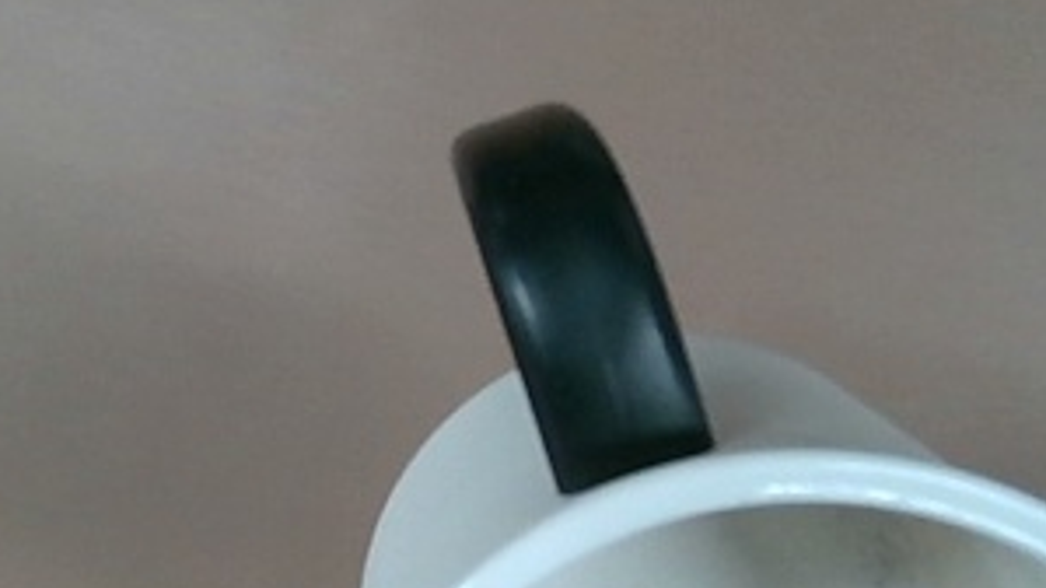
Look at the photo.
**Question:** Confirm or deny: the handle is wider than 3 centimetres. (yes/no)
**Answer:** no

**Question:** How far away does the handle sit from the point where this was shot? (in centimetres)
**Answer:** approx. 13.2 centimetres

